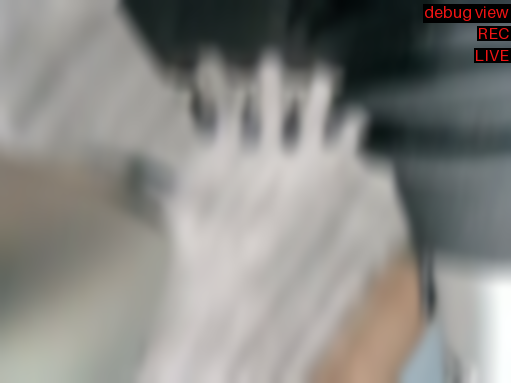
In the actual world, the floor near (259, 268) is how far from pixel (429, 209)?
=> Straight line: 0.561 metres.
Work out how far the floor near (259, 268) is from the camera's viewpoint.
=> Somewhere near 0.606 metres.
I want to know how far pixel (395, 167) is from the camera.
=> That's 0.067 metres.
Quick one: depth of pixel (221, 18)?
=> Around 0.078 metres.
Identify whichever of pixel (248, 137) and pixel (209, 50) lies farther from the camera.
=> It would be pixel (248, 137).
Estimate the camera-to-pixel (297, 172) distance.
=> About 0.589 metres.
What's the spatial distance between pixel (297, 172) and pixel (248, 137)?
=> 0.442 metres or so.
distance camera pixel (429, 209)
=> Estimated at 0.072 metres.
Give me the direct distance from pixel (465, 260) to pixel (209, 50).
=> It's about 0.101 metres.
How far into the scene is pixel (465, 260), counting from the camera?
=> 0.074 metres, roughly.
